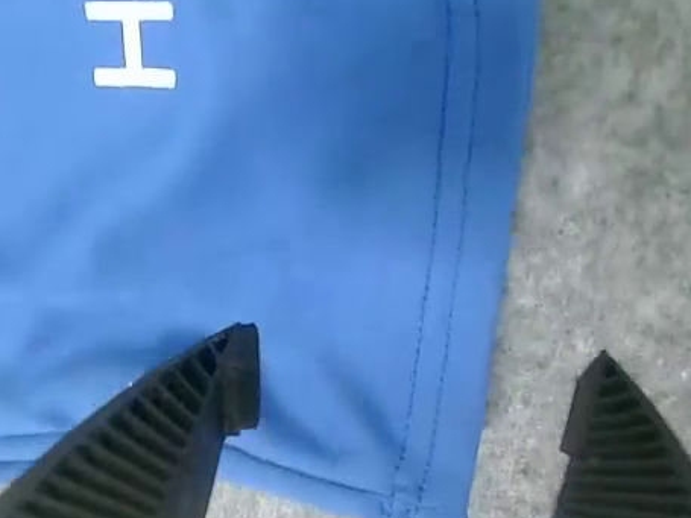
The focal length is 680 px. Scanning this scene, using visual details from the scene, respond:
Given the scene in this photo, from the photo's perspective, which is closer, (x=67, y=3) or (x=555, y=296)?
(x=67, y=3)

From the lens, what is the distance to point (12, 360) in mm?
159

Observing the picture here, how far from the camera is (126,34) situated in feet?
0.47

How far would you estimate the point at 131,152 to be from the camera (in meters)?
0.15

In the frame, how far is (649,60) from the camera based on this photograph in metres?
0.15

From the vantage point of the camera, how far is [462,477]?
0.16 meters

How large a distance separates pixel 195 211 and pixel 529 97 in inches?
2.95

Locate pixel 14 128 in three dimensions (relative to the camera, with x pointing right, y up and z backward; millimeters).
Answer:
(-74, 29, -148)

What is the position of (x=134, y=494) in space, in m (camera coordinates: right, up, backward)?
(-0.027, -0.030, -0.088)

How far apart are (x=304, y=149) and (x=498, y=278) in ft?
0.17

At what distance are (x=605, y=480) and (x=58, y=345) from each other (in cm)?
12.1

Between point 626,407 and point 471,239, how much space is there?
5.2cm

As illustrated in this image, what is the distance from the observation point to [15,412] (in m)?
0.16

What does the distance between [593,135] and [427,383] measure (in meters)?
0.07

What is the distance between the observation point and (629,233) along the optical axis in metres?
0.16

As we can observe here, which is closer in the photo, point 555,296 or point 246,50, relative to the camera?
point 246,50

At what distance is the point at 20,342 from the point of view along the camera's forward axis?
0.16 m

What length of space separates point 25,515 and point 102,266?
8.1cm

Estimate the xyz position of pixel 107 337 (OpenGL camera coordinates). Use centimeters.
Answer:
(-5.6, -1.9, -15.8)

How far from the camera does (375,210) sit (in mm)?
149
